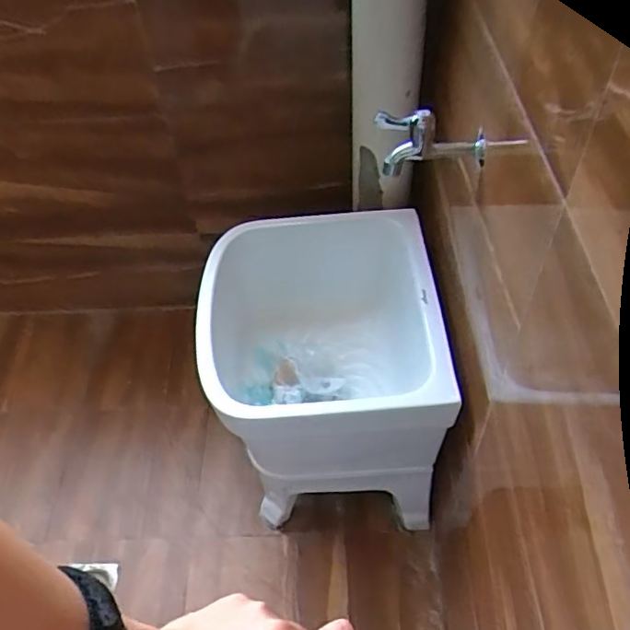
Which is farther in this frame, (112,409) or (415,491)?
(112,409)

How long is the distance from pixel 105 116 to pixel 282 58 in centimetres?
36.3

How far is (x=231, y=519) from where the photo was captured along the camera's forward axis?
1.203 meters

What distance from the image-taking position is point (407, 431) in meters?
0.858

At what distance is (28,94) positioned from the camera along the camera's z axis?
43.25 inches

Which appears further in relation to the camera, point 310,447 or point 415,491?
point 415,491

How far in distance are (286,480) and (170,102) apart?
74.1 cm

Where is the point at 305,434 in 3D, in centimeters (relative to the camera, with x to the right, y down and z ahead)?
(-1.4, 17.2, 84.1)

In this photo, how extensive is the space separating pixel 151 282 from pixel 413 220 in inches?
29.33

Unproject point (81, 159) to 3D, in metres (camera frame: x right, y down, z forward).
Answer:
(-0.486, -0.323, 1.217)

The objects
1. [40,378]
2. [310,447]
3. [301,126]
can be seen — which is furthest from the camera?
[40,378]

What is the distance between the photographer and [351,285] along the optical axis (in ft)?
3.697

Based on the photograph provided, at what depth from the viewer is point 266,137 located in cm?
123.4

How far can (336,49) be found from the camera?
43.46 inches

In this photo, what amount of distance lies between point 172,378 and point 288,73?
740mm

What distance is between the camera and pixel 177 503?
123.5cm

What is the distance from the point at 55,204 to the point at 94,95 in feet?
1.007

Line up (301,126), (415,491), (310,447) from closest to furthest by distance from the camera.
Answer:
(310,447) < (415,491) < (301,126)

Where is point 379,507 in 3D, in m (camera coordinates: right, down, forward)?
(0.129, 0.388, 1.176)

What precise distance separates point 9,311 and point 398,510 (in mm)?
1130

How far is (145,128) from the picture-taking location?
1170mm

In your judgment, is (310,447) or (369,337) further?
(369,337)

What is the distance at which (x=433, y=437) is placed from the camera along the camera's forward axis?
88.1 centimetres
